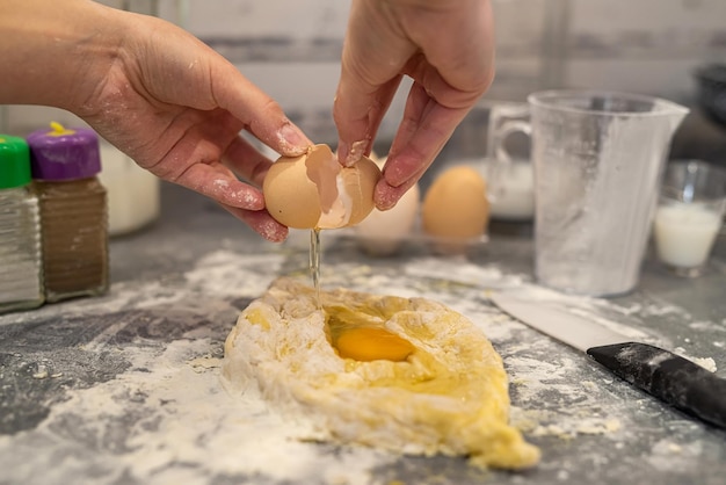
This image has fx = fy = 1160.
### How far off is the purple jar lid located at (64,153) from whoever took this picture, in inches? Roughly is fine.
26 inches

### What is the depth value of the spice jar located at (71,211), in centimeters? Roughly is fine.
69 centimeters

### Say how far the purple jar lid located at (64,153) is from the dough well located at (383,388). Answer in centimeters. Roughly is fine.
24 centimeters

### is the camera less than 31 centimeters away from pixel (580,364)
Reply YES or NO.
NO

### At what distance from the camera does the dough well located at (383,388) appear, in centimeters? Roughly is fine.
57 centimeters

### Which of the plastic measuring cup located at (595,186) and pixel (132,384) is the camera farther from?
The plastic measuring cup located at (595,186)

